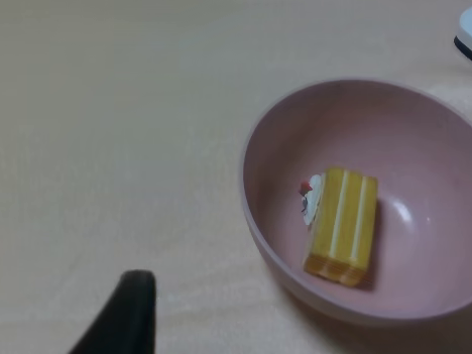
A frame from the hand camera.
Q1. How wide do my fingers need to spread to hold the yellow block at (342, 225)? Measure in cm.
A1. 4.1

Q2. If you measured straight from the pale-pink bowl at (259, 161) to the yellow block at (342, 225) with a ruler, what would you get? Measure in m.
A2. 0.063

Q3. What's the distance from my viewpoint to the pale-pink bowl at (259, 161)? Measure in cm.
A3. 38.7

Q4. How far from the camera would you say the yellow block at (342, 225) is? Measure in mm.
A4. 374

